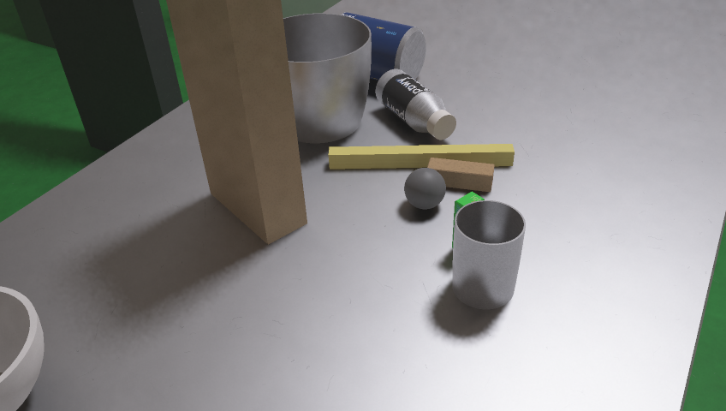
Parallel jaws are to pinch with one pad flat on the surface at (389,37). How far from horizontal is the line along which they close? 58°.
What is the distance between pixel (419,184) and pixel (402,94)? 163 mm.
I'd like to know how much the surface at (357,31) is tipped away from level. 89°.
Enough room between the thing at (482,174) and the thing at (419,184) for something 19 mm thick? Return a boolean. False
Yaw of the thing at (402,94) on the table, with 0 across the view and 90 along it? 61°.
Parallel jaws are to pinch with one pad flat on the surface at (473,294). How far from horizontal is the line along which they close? 2°.
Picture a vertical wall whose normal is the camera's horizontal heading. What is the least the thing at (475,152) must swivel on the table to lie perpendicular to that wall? 87°.
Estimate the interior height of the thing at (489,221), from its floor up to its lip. 62 mm.
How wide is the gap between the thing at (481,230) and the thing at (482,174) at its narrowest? 106 mm.
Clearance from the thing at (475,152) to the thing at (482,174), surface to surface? 11 mm.
